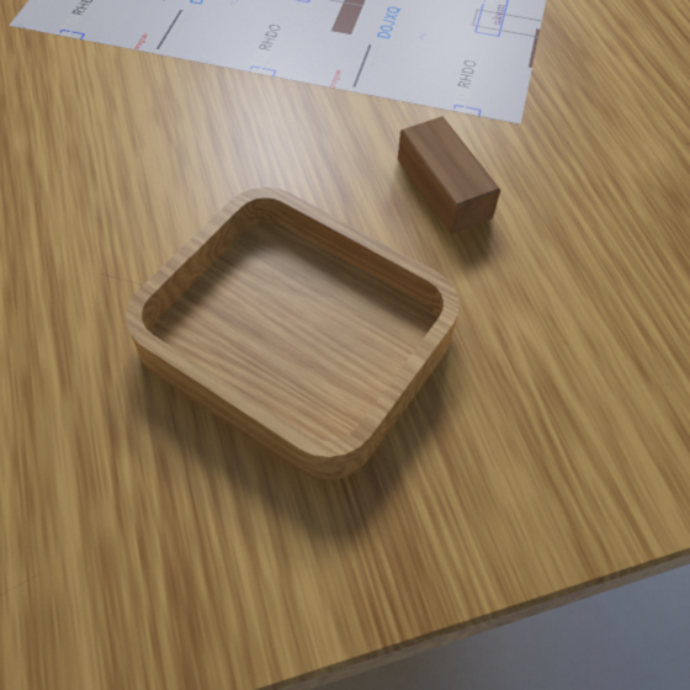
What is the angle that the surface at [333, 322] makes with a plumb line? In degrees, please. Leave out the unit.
90
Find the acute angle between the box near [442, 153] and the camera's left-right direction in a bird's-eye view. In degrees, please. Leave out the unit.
64
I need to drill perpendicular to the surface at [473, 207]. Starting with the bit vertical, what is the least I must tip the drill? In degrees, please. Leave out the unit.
90
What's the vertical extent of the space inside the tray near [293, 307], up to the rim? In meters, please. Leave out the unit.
0.017
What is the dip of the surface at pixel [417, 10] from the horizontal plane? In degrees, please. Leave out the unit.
0
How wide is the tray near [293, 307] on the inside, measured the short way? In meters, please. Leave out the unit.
0.086
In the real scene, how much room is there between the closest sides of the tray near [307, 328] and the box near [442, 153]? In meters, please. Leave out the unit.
0.039
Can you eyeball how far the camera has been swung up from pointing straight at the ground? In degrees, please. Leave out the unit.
31
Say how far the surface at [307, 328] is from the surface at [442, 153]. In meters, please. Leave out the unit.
0.110
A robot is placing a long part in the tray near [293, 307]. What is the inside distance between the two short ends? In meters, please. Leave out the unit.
0.103
